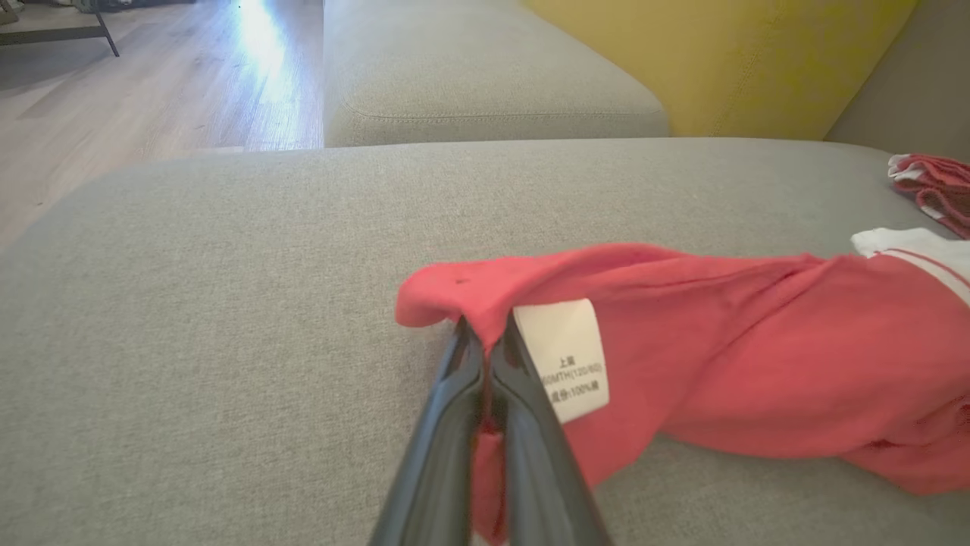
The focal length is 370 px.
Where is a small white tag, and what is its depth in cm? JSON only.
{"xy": [557, 324], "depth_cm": 10.4}
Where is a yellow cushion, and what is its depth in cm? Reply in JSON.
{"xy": [755, 67], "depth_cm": 54.9}
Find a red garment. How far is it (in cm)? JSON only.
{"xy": [786, 357], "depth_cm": 15.1}
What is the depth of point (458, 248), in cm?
24.4
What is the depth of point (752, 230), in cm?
28.7
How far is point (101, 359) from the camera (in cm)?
17.5
